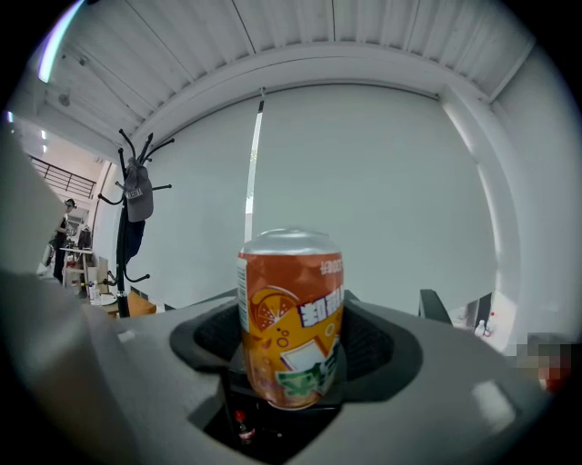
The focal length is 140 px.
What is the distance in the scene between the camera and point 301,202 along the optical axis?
0.694m

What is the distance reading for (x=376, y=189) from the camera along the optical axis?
0.630 meters

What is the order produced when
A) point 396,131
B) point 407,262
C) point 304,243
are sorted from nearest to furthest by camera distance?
1. point 304,243
2. point 407,262
3. point 396,131

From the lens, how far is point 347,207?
2.121ft

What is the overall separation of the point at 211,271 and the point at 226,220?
0.318 meters

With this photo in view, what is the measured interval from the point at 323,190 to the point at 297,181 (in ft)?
0.482

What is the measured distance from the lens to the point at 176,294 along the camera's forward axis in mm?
761

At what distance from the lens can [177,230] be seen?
83.5 cm

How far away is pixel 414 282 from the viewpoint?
53.0cm

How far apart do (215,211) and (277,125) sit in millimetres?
719

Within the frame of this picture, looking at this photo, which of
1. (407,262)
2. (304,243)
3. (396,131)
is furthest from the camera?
(396,131)

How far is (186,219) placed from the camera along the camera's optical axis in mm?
830

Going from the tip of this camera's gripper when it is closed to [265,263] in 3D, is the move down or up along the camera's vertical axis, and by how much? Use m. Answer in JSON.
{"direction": "up", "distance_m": 0.039}

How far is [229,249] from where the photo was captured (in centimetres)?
73.0

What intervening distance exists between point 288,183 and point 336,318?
73.5 cm

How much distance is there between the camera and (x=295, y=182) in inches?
28.26

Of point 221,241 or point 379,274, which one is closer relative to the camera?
point 379,274

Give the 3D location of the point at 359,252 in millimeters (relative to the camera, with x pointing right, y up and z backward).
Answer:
(321, -92, -607)

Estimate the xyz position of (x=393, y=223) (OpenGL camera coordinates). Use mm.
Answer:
(505, 44, -592)

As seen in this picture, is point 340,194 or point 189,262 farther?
point 189,262

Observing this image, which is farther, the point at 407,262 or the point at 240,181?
the point at 240,181

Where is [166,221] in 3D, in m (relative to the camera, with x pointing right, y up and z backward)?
(-1.001, 0.093, -0.879)

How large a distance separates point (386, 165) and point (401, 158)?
134 millimetres

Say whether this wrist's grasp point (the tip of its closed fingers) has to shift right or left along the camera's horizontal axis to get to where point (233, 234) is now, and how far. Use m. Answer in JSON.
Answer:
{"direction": "left", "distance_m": 0.322}

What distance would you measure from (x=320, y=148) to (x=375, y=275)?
2.450 ft

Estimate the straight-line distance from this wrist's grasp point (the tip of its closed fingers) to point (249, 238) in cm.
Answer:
64.9

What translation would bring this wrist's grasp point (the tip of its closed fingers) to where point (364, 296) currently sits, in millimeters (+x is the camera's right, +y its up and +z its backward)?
(350, -250, -466)
